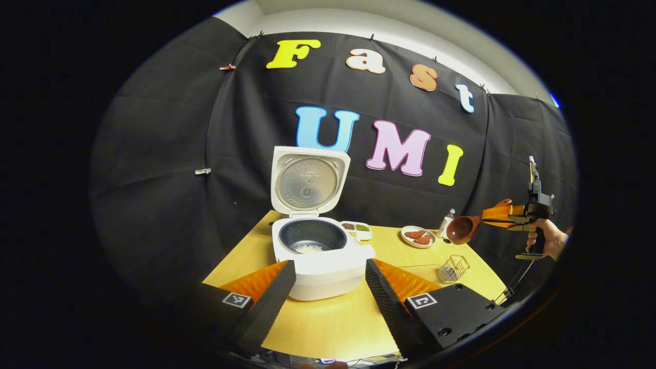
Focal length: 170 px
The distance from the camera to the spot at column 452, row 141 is 76.6 cm.
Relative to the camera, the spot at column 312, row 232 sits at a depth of 54.5 cm.
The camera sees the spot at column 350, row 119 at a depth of 76.9 cm.
